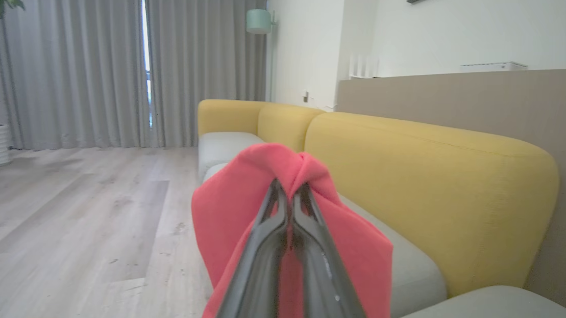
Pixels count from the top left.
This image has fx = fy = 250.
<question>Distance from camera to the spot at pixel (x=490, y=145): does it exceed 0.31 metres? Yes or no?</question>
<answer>yes</answer>
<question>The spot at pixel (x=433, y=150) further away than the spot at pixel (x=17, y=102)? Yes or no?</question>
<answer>no</answer>
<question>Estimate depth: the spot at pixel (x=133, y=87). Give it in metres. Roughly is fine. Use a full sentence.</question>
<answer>The spot at pixel (x=133, y=87) appears at a camera distance of 3.0 metres.</answer>
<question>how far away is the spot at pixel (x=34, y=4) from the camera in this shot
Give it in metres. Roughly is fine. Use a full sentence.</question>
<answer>From the lens, the spot at pixel (x=34, y=4) is about 2.5 metres away.</answer>
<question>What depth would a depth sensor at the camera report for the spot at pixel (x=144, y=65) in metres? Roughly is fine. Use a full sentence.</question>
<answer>In camera coordinates, the spot at pixel (x=144, y=65) has a depth of 3.0 metres.</answer>
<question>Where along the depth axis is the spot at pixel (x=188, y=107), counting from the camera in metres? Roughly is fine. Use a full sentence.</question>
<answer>The depth at the spot at pixel (x=188, y=107) is 3.3 metres.</answer>
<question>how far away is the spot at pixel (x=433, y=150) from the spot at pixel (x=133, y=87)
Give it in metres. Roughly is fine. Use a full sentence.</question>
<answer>The straight-line distance between the spot at pixel (x=133, y=87) and the spot at pixel (x=433, y=150) is 3.3 metres.</answer>
